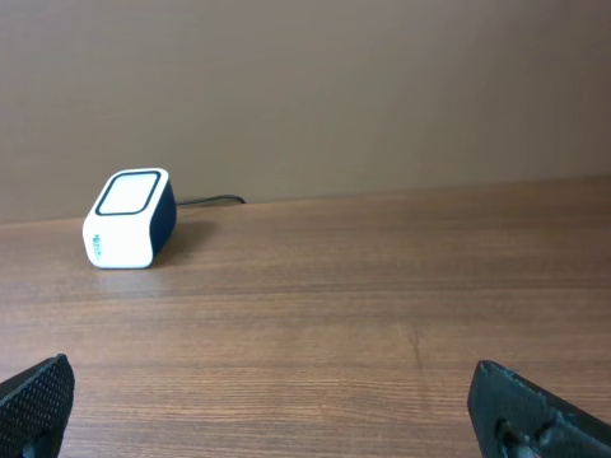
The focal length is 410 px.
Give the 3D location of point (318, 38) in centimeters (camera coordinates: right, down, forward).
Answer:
(1.6, -23.8, 51.8)

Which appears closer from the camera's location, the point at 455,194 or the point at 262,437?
the point at 262,437

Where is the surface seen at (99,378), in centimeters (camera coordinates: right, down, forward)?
(-17.3, 12.6, 33.3)

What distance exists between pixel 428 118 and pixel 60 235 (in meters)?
0.553

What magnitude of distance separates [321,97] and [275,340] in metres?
0.338

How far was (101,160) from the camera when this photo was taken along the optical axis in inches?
23.46

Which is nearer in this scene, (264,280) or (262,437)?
(262,437)

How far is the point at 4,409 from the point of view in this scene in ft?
0.220

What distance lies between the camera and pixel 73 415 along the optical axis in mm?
301

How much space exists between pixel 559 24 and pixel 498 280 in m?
0.333

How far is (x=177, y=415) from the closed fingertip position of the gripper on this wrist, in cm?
24.2

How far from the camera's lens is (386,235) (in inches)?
19.75

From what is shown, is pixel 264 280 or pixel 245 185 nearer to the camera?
pixel 264 280

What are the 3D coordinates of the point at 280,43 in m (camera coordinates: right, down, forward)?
(-0.032, -0.235, 0.521)

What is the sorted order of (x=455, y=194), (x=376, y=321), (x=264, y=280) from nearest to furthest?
1. (x=376, y=321)
2. (x=264, y=280)
3. (x=455, y=194)

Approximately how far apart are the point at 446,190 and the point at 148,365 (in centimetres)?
45.4

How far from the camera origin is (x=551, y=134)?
1.892 feet

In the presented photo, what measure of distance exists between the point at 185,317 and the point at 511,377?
0.355 meters

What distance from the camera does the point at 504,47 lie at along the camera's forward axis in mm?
525

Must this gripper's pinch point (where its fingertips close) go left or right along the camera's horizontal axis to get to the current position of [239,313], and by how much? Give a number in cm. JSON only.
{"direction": "left", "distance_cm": 5.5}

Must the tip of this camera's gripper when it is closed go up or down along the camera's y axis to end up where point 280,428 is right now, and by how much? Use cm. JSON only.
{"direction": "down", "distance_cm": 10.2}

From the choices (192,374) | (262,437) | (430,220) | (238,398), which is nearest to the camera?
(262,437)

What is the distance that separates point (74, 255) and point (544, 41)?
0.654 meters

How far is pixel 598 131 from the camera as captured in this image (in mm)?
574

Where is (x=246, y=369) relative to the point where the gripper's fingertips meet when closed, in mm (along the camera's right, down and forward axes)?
(-40, 79, 236)

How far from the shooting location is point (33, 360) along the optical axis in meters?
0.356

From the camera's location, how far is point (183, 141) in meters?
0.583
